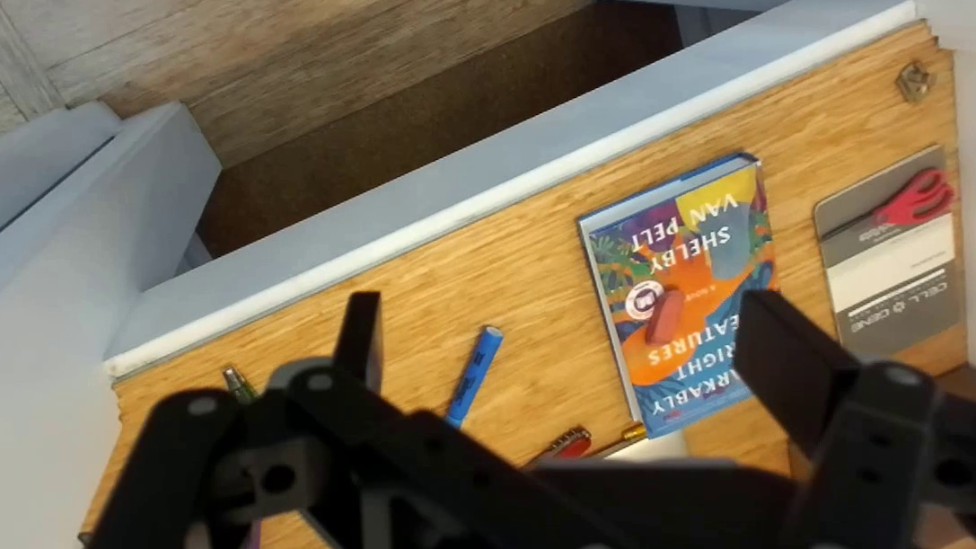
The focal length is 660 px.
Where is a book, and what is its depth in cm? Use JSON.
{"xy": [680, 239], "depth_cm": 56.1}
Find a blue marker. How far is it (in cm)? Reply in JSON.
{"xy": [488, 342], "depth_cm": 58.9}
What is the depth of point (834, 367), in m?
0.125
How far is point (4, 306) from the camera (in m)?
0.462
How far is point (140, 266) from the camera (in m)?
0.709
